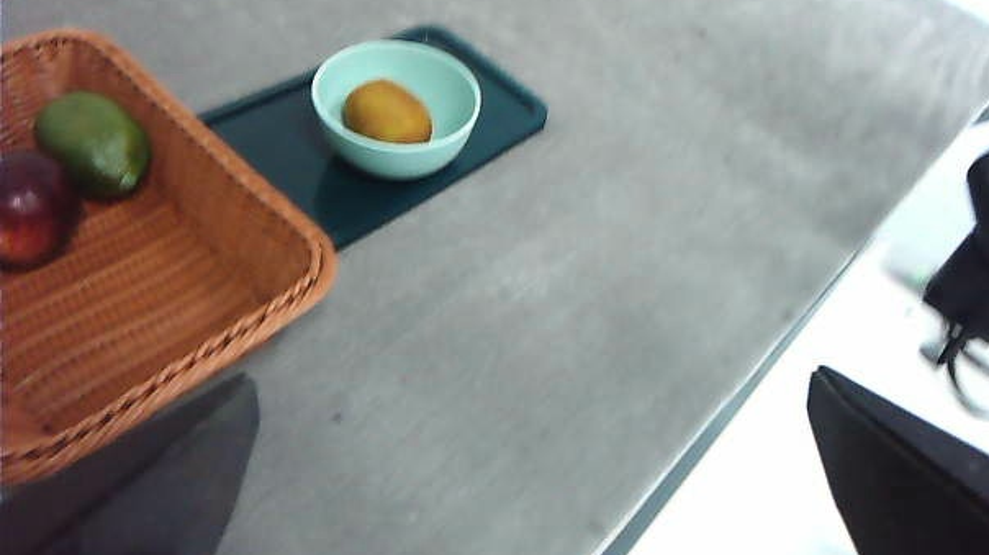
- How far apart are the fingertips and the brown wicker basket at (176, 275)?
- approx. 0.406 meters
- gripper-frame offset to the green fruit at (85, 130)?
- left: 0.277 meters, then down: 0.042 meters, then forward: 0.341 meters
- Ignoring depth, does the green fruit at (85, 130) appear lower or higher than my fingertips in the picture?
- higher
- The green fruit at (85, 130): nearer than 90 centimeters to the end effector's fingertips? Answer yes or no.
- yes
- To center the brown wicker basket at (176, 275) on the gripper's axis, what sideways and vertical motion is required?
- left: 0.224 meters, then down: 0.128 meters
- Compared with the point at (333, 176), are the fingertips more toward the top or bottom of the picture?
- bottom
